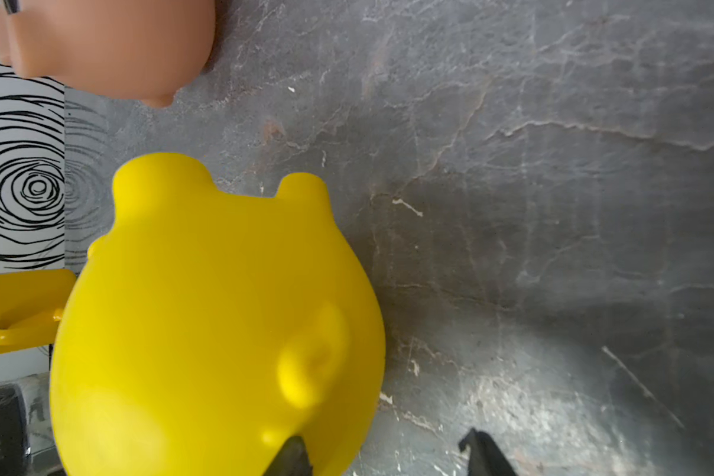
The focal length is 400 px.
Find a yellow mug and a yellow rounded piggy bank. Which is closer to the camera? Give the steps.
Yellow mug: pixel (13, 305), depth ≈ 41.5 cm
Yellow rounded piggy bank: pixel (222, 339), depth ≈ 9.4 cm
Compare the depths: 9.4 < 41.5
Answer: yellow rounded piggy bank
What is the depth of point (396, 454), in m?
0.160
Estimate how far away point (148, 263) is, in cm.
10.0
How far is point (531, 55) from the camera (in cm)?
12.0
